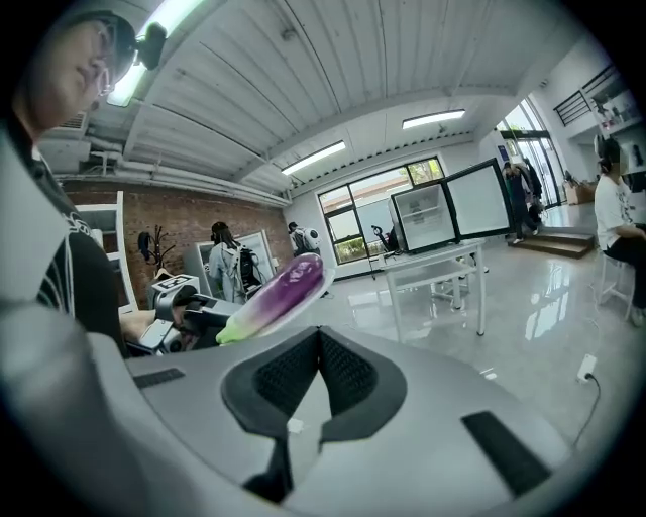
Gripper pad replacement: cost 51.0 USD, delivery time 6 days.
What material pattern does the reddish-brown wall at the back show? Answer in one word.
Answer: Brick
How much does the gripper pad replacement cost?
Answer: The gripper pad replacement costs 51.0 USD.
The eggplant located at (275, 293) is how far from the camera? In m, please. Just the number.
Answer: 0.17
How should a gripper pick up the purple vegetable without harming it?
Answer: Grip it gently around the middle with light, even pressure so the skin doesn't bruise.
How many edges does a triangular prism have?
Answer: A triangular prism has nine edges.
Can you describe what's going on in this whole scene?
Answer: This is a wide fisheye view of a bright indoor room with a shiny floor, a brick wall and large windows. Dark gripper jaws are in the foreground, near a purple and pale green item, and a person wearing glasses and a cap is close by on the left. Several other people are farther back, near a white table and shelves.
